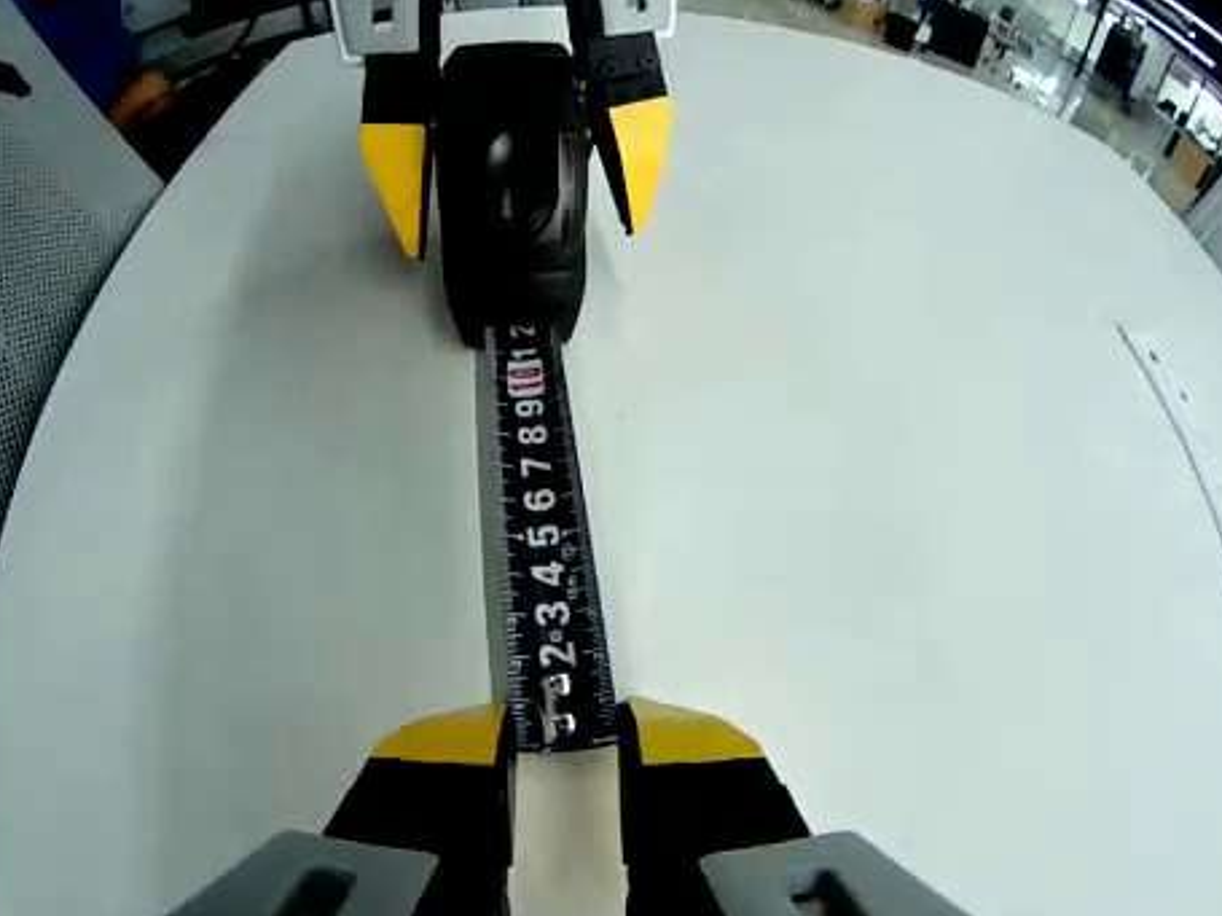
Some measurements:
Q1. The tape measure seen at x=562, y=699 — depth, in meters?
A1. 0.118 meters.

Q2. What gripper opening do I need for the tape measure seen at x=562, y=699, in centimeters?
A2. I'd put it at 2.2 centimeters.

